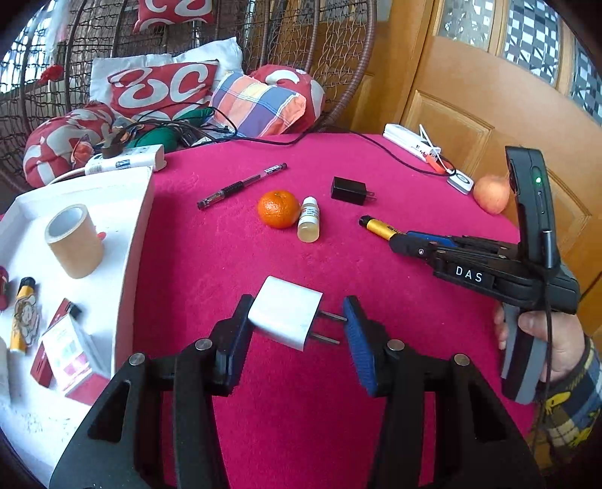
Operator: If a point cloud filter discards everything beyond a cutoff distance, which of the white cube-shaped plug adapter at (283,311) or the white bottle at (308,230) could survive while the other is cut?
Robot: The white cube-shaped plug adapter.
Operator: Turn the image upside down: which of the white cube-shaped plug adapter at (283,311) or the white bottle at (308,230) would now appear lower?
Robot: The white bottle.
